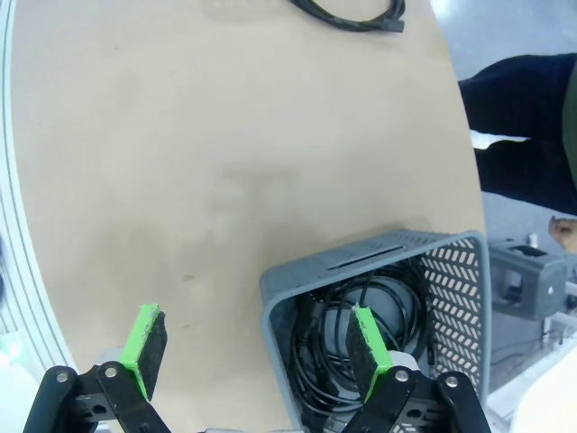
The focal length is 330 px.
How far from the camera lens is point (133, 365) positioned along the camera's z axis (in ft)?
0.303

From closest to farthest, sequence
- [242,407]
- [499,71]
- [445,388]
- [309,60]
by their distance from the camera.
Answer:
[445,388]
[309,60]
[242,407]
[499,71]

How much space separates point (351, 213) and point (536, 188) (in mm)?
554

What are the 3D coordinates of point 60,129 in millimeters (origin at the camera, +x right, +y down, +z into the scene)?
(-267, -111, 310)

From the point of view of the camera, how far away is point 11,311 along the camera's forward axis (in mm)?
309

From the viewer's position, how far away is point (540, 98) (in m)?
0.506

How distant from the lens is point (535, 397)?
1.647ft

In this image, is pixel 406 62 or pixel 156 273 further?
pixel 406 62

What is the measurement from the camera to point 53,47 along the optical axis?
294mm

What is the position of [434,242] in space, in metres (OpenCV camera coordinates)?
(0.128, 0.016, 0.270)

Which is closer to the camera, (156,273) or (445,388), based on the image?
(445,388)

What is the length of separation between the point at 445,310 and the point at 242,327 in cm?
24.5

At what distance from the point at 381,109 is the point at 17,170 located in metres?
0.459

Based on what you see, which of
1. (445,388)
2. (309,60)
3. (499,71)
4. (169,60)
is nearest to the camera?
(445,388)

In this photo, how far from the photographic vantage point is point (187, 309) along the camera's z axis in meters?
0.356

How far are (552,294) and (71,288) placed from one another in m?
1.643

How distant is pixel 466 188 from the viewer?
408mm

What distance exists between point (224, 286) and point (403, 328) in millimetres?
240

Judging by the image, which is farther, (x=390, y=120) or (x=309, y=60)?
(x=390, y=120)

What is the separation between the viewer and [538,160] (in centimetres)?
57.0

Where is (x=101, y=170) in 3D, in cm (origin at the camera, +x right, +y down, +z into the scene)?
(-20.9, -6.0, 32.5)

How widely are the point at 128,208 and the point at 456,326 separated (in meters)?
0.402

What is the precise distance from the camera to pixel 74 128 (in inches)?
12.33
